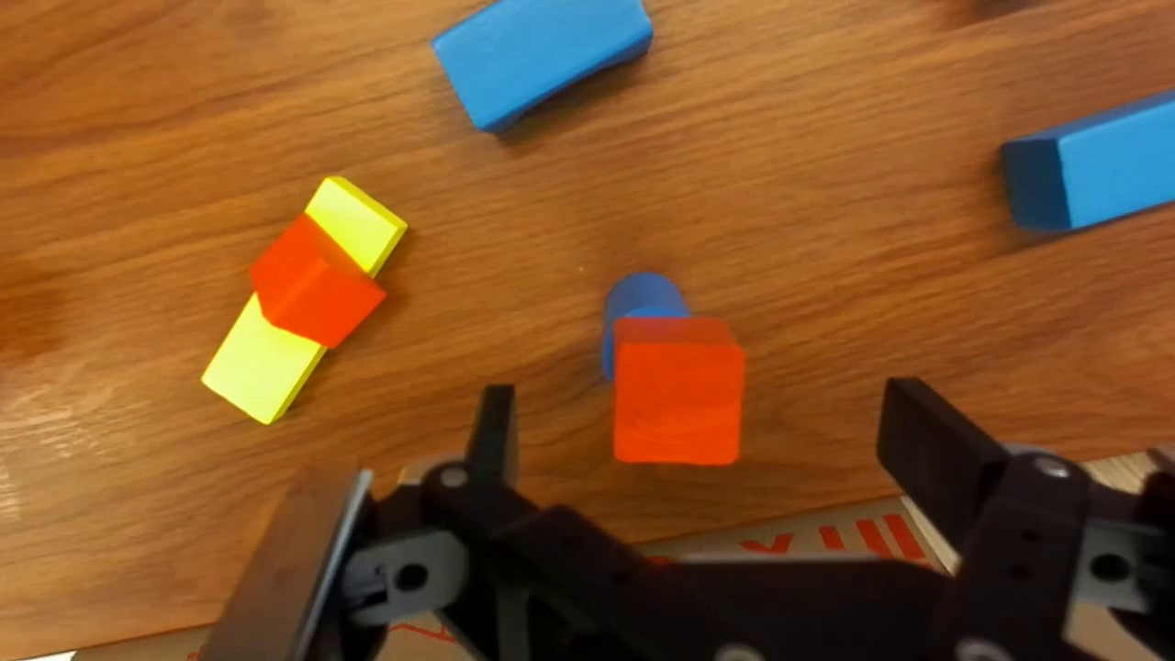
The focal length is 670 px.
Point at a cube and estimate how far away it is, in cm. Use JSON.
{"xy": [677, 400], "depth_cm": 14.1}
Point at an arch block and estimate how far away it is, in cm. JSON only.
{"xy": [541, 55], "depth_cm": 19.0}
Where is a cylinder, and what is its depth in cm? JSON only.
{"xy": [643, 296], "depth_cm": 19.5}
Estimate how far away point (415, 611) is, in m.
0.115
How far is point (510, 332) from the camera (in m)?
0.241
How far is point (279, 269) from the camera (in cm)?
21.4
